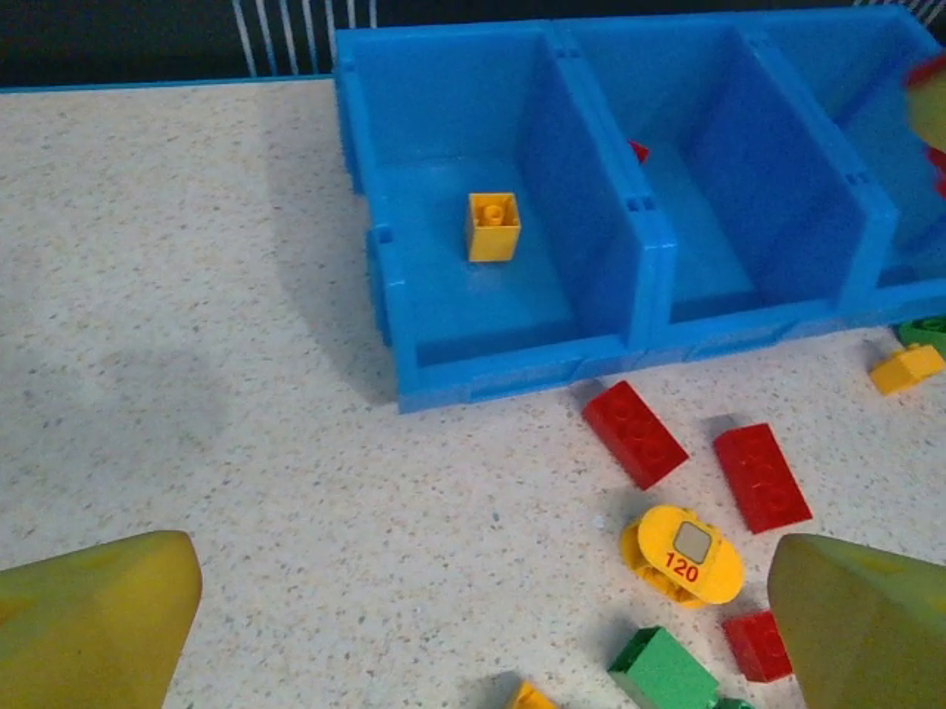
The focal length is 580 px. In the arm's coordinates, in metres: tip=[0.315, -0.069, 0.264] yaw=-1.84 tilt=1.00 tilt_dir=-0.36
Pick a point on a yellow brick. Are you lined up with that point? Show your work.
Yellow brick: pixel (914, 362)
Going straight down, the gripper lands at: (419, 644)
Offset right in the picture: about 0.336 m
Offset up in the picture: about 0.180 m
Picture right, in the arm's axes = (cos(yaw), sin(yaw)) = (cos(-1.84), sin(-1.84)) = (-0.266, -0.964)
Picture up, in the arm's axes = (-sin(yaw), cos(yaw)) = (0.964, -0.266)
Move = offset right * picture right + offset up * picture up = 0.336 * (-0.266, -0.964) + 0.180 * (0.964, -0.266) = (0.084, -0.372) m
Target = tip + move = (0.315, -0.069) + (0.084, -0.372) = (0.399, -0.441) m
Distance to move = sqrt(0.084^2 + (-0.372)^2) = 0.381 m
Lined up (within 0.02 m)? 0.381 >= 0.02, so no
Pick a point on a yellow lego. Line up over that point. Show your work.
Yellow lego: pixel (494, 228)
Going straight down, the gripper lands at: (419, 644)
Offset right in the picture: about 0.036 m
Offset up in the picture: about 0.258 m
Picture right, in the arm's axes = (cos(yaw), sin(yaw)) = (cos(-1.84), sin(-1.84)) = (-0.266, -0.964)
Picture up, in the arm's axes = (-sin(yaw), cos(yaw)) = (0.964, -0.266)
Move = offset right * picture right + offset up * picture up = 0.036 * (-0.266, -0.964) + 0.258 * (0.964, -0.266) = (0.239, -0.103) m
Target = tip + move = (0.315, -0.069) + (0.239, -0.103) = (0.554, -0.172) m
Distance to move = sqrt(0.239^2 + (-0.103)^2) = 0.260 m
Lined up already (within 0.02 m)? 0.260 >= 0.02, so no
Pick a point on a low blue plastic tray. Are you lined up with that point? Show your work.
Low blue plastic tray: pixel (779, 214)
Going straight down, the gripper lands at: (419, 644)
Offset right in the picture: about 0.246 m
Offset up in the picture: about 0.283 m
Picture right, in the arm's axes = (cos(yaw), sin(yaw)) = (cos(-1.84), sin(-1.84)) = (-0.266, -0.964)
Picture up, in the arm's axes = (-sin(yaw), cos(yaw)) = (0.964, -0.266)
Move = offset right * picture right + offset up * picture up = 0.246 * (-0.266, -0.964) + 0.283 * (0.964, -0.266) = (0.207, -0.312) m
Target = tip + move = (0.315, -0.069) + (0.207, -0.312) = (0.522, -0.381) m
Distance to move = sqrt(0.207^2 + (-0.312)^2) = 0.374 m
Lined up (within 0.02 m)? 0.374 >= 0.02, so no
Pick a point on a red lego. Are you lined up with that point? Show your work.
Red lego: pixel (628, 429)
Going straight down, the gripper lands at: (419, 644)
Offset right in the picture: about 0.124 m
Offset up in the picture: about 0.122 m
Picture right, in the arm's axes = (cos(yaw), sin(yaw)) = (cos(-1.84), sin(-1.84)) = (-0.266, -0.964)
Picture up, in the arm's axes = (-sin(yaw), cos(yaw)) = (0.964, -0.266)
Move = offset right * picture right + offset up * picture up = 0.124 * (-0.266, -0.964) + 0.122 * (0.964, -0.266) = (0.085, -0.152) m
Target = tip + move = (0.315, -0.069) + (0.085, -0.152) = (0.400, -0.221) m
Distance to move = sqrt(0.085^2 + (-0.152)^2) = 0.174 m
Lined up (within 0.02 m)? 0.174 >= 0.02, so no
